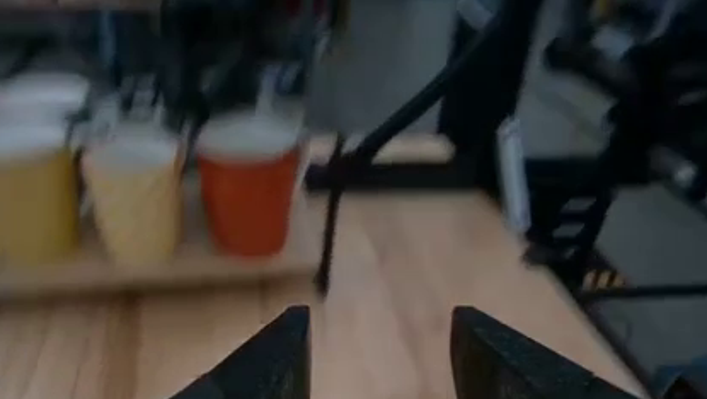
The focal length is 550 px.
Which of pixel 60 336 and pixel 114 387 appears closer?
pixel 114 387

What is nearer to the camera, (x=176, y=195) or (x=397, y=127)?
(x=176, y=195)

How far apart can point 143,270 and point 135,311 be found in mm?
45

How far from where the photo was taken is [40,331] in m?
0.494

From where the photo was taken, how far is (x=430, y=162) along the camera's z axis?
0.846 m

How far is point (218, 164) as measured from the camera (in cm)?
48.3

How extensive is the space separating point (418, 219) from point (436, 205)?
0.052 meters

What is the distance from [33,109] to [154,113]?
121 millimetres

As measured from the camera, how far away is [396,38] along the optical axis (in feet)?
12.686

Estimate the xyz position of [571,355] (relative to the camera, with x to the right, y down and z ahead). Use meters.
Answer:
(0.212, 0.152, 0.531)

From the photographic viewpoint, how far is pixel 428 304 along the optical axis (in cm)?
58.1

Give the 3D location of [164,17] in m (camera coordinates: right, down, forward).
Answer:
(-0.174, -0.166, 0.515)

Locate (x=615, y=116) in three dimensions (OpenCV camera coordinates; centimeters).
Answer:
(39.7, -12.4, 85.3)

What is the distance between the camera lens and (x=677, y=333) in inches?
73.02

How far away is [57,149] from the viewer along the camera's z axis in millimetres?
473

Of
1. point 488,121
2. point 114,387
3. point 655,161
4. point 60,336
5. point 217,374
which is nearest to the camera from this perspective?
point 217,374

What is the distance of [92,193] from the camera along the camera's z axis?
48.0 cm

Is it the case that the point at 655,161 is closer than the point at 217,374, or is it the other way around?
the point at 217,374

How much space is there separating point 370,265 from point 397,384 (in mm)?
179

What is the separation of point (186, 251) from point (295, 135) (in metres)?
0.162

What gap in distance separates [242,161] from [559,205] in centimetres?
55.2

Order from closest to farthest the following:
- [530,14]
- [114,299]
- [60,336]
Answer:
1. [60,336]
2. [114,299]
3. [530,14]

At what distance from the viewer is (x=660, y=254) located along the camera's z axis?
229.9cm
